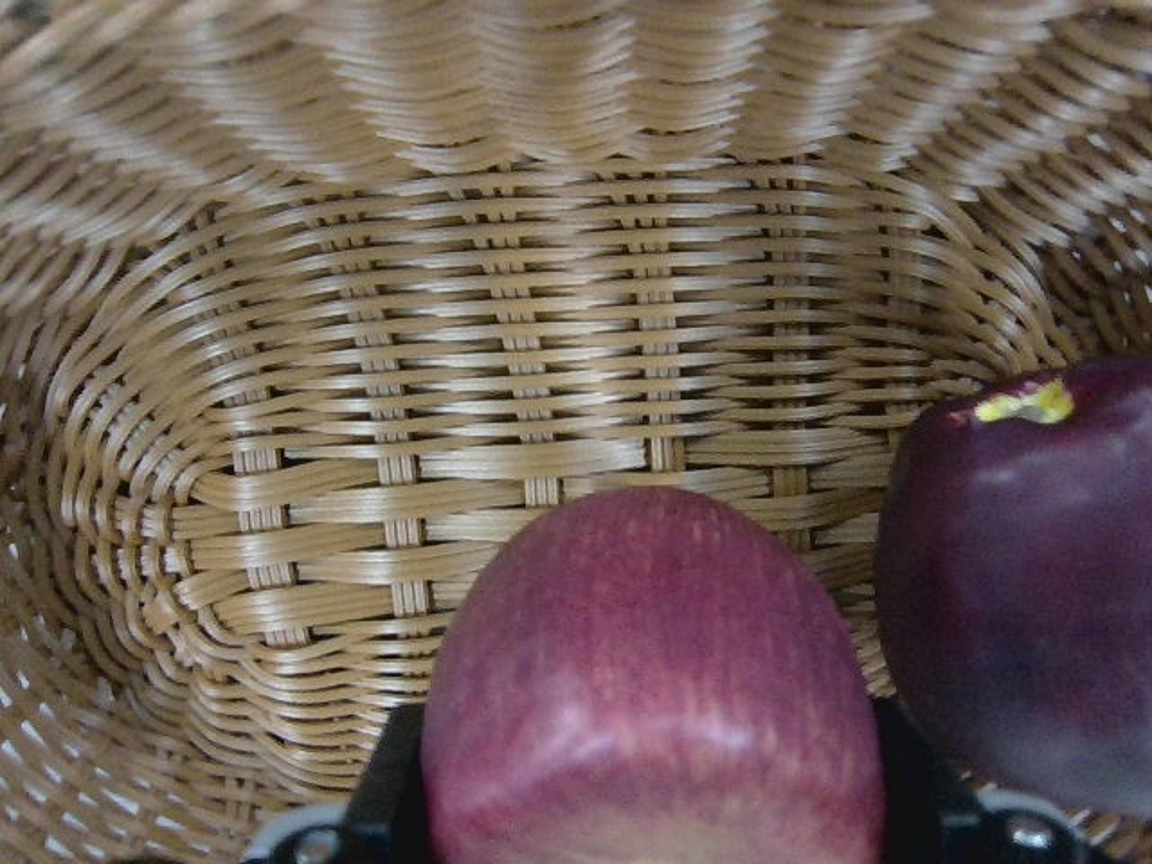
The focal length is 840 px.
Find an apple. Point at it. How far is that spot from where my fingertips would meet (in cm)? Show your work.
Where the fingertips would meet: at (641, 733), depth ≈ 16.0 cm
Apple: at (650, 697), depth ≈ 11.7 cm
Ahead = object depth - fingertip depth = 11.7 - 16.0 = -4.3 cm
Right of the fingertips ≈ -0.2 cm
Down from the fingertips ≈ -2.1 cm
Distance = √(ahead² + right² + down²) = √((-4.3)² + (-0.2)² + (-2.1)²) = 4.8 cm
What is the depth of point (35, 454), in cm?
20.1
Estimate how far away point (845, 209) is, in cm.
19.8
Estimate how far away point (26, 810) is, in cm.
19.5
